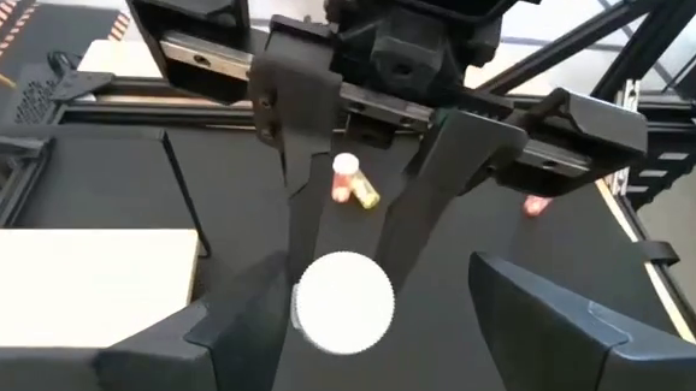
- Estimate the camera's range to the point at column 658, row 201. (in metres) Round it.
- 1.71 metres.
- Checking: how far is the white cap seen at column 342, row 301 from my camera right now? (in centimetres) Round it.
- 11 centimetres.
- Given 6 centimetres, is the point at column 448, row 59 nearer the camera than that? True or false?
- False.
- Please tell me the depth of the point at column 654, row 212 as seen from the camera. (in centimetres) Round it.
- 167 centimetres.
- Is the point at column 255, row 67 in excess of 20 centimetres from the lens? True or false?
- False.
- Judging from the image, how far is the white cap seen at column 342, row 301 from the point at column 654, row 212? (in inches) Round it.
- 80 inches.
